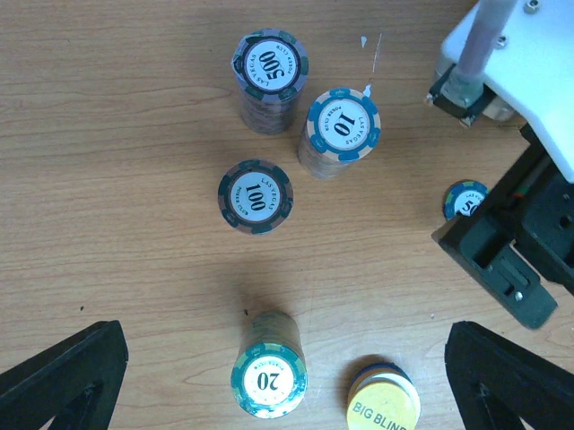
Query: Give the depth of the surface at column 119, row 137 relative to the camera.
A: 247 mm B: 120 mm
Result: A
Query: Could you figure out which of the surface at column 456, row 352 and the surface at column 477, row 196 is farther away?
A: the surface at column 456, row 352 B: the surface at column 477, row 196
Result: B
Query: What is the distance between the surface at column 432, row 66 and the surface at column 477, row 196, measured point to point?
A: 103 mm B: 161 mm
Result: A
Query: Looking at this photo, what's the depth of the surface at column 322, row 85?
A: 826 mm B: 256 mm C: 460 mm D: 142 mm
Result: B
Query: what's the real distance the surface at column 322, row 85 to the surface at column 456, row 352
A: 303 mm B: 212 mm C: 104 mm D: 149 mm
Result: B
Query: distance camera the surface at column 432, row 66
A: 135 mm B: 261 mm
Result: B
